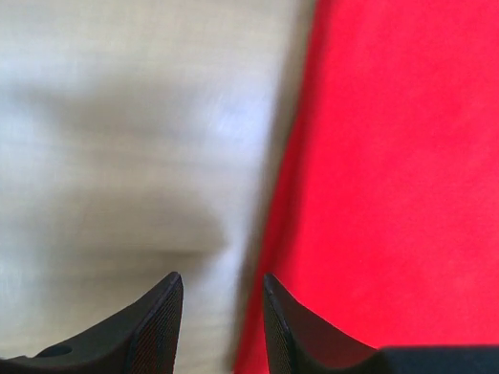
Q: How far does the red cloth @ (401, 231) sit from the gripper fingertips? I need it in centimeters.
A: 9.9 cm
